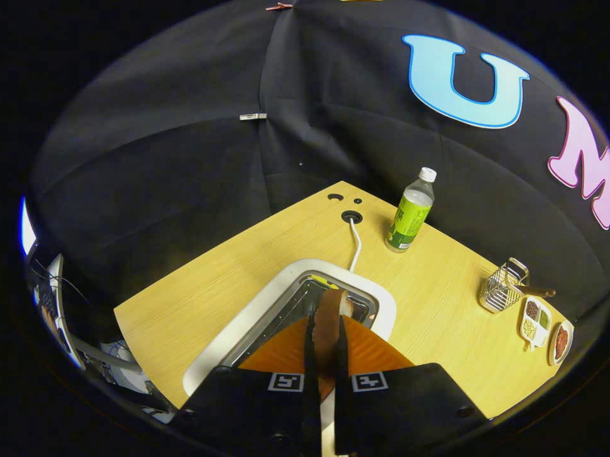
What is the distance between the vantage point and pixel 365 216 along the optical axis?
54.6 cm

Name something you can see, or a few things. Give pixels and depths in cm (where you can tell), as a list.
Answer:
- small divided dish (535, 320)
- green-labelled bottle (410, 211): 35.7 cm
- wire basket (504, 285)
- white toaster (272, 298): 18.1 cm
- wooden table (202, 298): 32.5 cm

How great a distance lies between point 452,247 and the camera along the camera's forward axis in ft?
1.480

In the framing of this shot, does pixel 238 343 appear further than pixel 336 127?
No

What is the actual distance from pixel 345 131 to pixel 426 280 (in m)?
0.540

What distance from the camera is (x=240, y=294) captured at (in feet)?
1.120

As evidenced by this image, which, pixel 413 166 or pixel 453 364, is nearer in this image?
pixel 453 364

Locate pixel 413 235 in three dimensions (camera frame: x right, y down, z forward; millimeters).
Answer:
(226, 14, 392)

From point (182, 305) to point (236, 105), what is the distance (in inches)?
28.09

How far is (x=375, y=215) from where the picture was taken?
551 millimetres

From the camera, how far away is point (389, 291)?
1.155 feet

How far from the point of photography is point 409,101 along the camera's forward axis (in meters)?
0.392

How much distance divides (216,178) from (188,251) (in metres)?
0.338

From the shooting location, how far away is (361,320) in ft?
0.512

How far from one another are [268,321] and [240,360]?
1.95 inches

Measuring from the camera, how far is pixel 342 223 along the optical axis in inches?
20.28

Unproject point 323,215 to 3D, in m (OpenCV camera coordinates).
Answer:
(0.046, -0.039, 0.539)

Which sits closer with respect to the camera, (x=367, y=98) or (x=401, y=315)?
(x=401, y=315)
